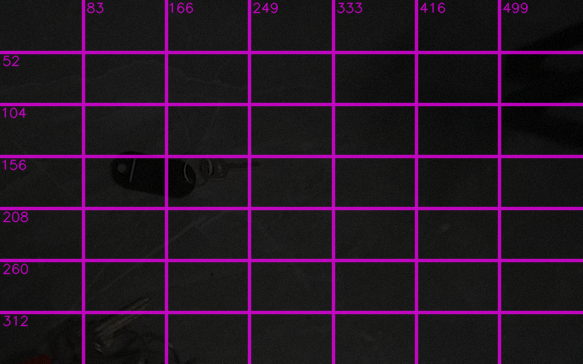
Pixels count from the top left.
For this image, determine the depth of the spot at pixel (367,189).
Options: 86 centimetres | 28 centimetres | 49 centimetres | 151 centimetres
28 centimetres
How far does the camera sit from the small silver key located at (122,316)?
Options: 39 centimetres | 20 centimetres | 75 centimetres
20 centimetres
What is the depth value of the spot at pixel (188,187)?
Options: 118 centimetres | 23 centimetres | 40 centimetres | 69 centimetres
23 centimetres
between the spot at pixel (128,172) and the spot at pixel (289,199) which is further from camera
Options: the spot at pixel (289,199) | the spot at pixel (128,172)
the spot at pixel (289,199)
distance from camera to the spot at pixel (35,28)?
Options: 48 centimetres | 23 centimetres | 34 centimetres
23 centimetres
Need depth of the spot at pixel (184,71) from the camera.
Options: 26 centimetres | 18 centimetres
26 centimetres
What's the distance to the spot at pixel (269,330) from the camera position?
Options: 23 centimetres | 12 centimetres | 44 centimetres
23 centimetres
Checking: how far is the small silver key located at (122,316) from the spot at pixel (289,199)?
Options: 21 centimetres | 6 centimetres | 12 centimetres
12 centimetres
